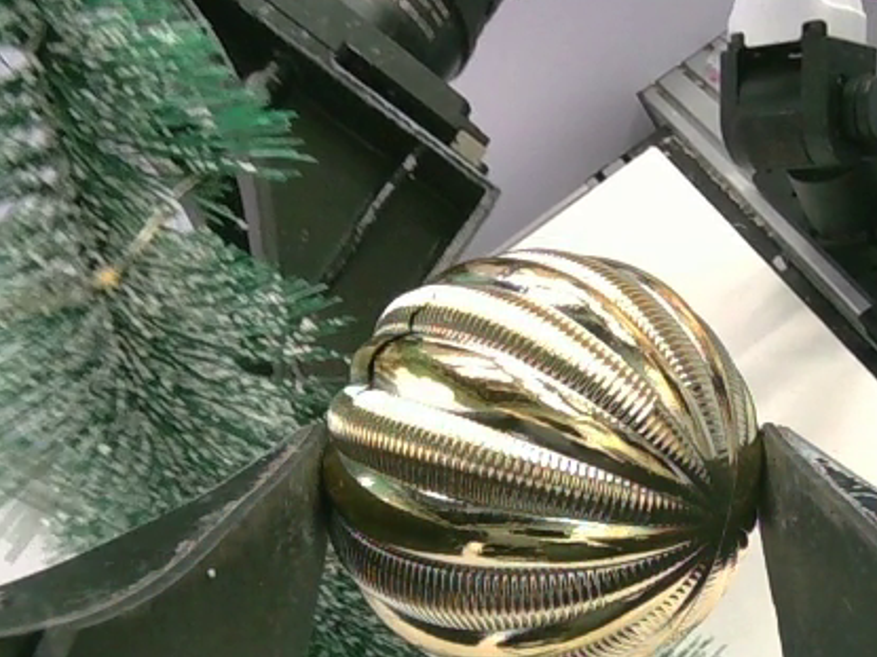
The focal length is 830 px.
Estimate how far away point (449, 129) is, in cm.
22.8
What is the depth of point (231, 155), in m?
0.165
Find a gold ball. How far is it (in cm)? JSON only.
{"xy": [546, 455], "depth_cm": 11.9}
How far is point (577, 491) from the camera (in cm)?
11.9
